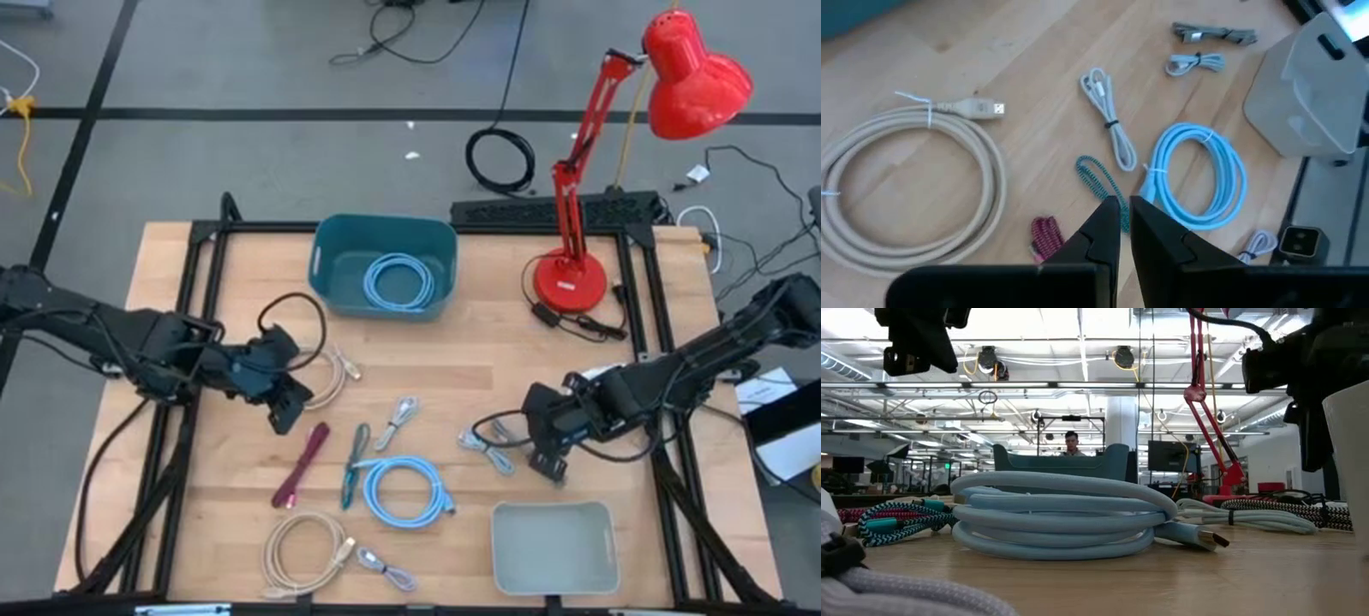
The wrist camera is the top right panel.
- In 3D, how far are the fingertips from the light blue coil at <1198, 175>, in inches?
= 11.0
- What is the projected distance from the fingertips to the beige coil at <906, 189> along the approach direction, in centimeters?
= 10.7
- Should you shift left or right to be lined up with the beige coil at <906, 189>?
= left
